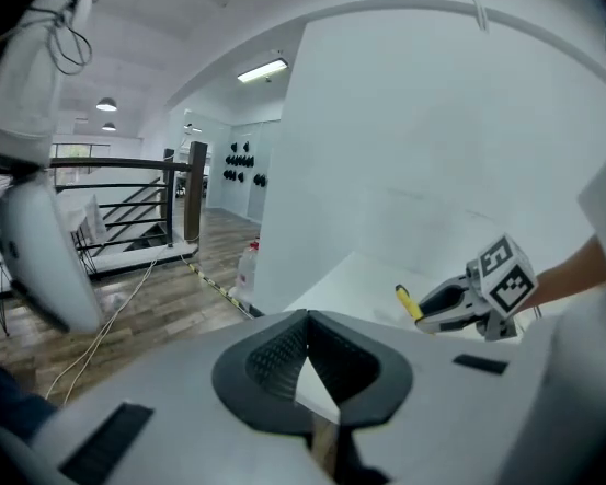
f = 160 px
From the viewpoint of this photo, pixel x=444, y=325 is 19.1 centimeters away.
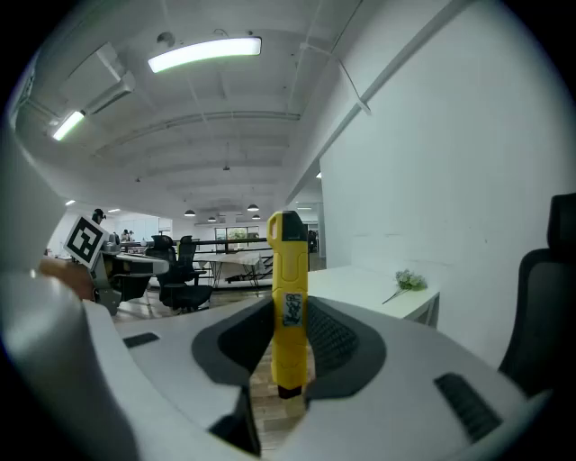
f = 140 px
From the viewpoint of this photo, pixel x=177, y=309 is 117.9 centimeters away.
